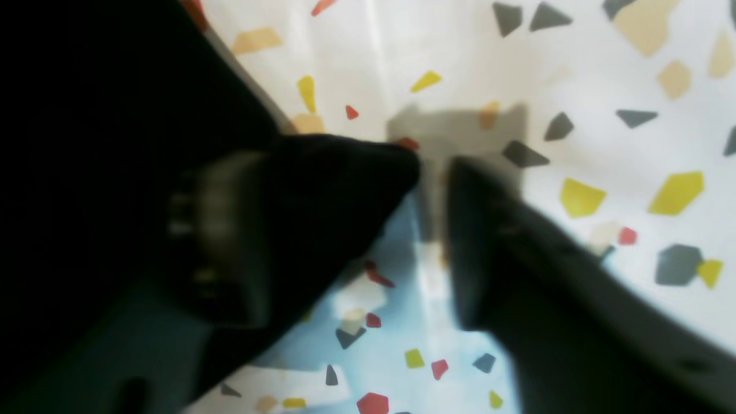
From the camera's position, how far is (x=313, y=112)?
0.384 feet

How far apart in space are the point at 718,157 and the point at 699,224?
0.020 metres

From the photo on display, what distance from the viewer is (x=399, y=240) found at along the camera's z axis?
12.8 cm

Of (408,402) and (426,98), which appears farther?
(408,402)

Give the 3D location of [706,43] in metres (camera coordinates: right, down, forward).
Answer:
(0.086, -0.041, 0.104)

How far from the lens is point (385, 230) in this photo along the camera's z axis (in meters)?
0.126

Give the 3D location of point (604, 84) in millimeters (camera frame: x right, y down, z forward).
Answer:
(63, -33, 109)

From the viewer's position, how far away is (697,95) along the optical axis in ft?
0.355

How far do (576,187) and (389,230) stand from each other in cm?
5.6

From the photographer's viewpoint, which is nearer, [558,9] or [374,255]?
[558,9]

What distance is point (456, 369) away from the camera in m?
0.141

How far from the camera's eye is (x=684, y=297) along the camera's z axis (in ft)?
0.412

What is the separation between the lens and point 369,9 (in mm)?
109

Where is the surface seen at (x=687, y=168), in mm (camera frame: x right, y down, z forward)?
(89, -11, 114)

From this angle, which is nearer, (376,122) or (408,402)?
(376,122)

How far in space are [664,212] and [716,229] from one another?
16mm

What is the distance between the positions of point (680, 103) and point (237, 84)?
0.392ft

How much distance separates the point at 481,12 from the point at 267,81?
0.200 ft

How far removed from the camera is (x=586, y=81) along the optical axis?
11.0 cm

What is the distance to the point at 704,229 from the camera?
0.119 meters
